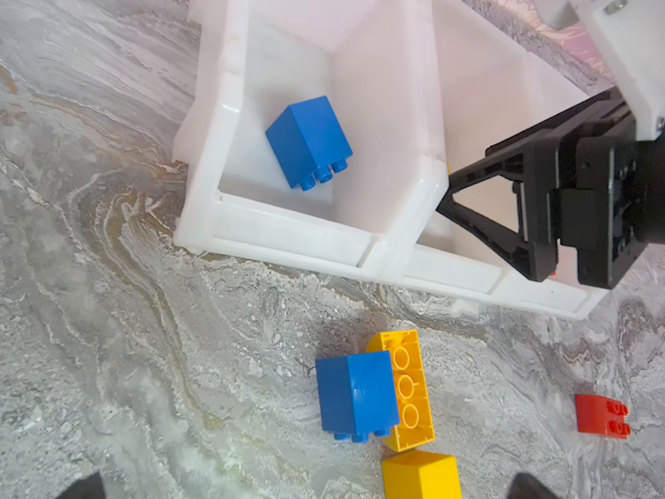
Q1. In a left-right flipped copy of this picture, which side would the blue lego seen at (307, 139) be on relative to the yellow cube seen at (423, 491), right or left?
A1. Right.

Q2. If you cut the photo vertically between the yellow cube seen at (423, 491) and the blue lego seen at (307, 139), would the blue lego seen at (307, 139) be on the left-hand piece?
A2. Yes.

